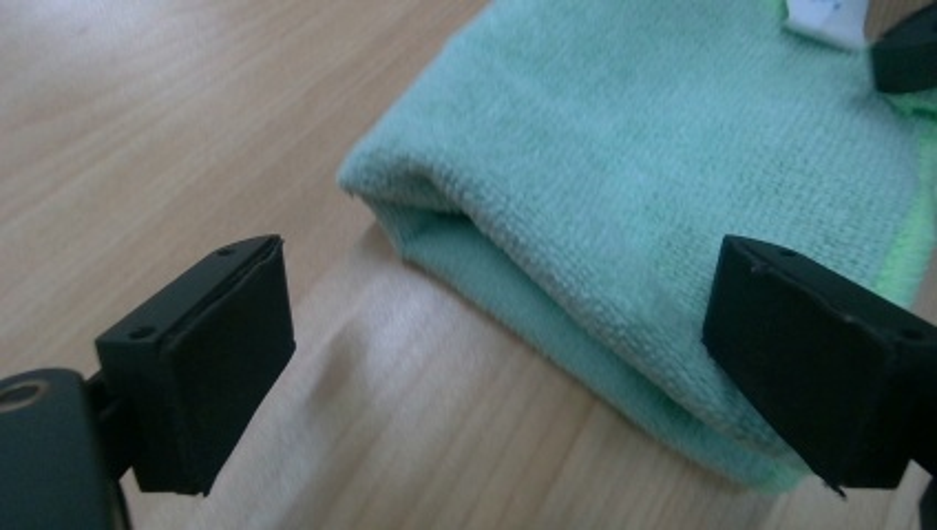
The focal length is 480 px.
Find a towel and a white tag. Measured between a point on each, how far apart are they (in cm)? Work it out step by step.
Towel: pixel (613, 131), depth ≈ 11.2 cm
White tag: pixel (834, 27), depth ≈ 12.4 cm
Offset in the image plane ≈ 6.9 cm
Depth offset = 12.4 - 11.2 = 1.2 cm
Distance = √(offset in the image plane² + depth offset²) = √(6.9² + 1.2²) = 7.0 cm
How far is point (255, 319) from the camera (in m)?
0.083
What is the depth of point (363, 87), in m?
0.151
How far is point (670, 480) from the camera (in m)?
0.110
